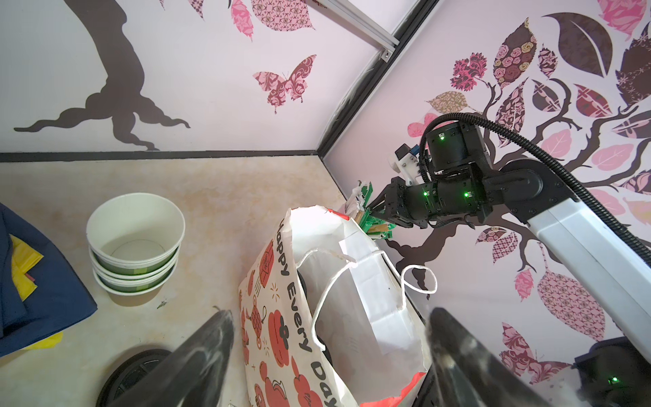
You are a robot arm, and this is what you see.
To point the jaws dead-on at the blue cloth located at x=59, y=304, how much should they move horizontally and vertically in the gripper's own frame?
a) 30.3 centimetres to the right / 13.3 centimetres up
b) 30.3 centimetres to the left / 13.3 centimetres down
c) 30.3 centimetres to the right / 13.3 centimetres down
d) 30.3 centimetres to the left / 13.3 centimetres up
b) 30.3 centimetres to the left / 13.3 centimetres down
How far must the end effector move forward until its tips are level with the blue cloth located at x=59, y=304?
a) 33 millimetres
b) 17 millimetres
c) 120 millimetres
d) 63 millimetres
c) 120 millimetres
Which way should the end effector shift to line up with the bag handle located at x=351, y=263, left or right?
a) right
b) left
a) right
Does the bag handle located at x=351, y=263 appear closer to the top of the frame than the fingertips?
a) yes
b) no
a) yes
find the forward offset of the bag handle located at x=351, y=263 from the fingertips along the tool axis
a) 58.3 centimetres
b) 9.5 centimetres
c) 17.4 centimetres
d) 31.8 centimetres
c) 17.4 centimetres
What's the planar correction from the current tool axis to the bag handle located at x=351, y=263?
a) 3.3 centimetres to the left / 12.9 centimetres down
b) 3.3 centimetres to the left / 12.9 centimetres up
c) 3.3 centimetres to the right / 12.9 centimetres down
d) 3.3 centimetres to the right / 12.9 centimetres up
c) 3.3 centimetres to the right / 12.9 centimetres down
